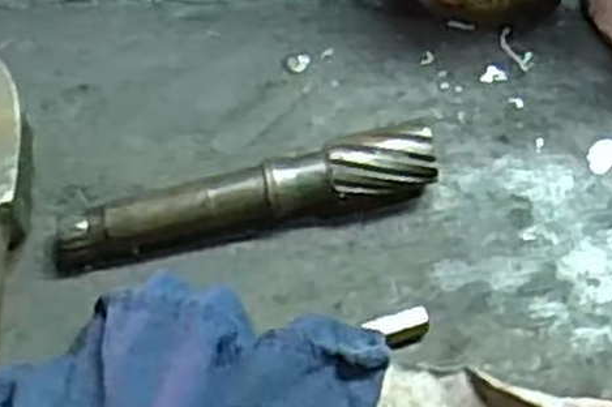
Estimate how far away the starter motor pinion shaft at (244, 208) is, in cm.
31.9
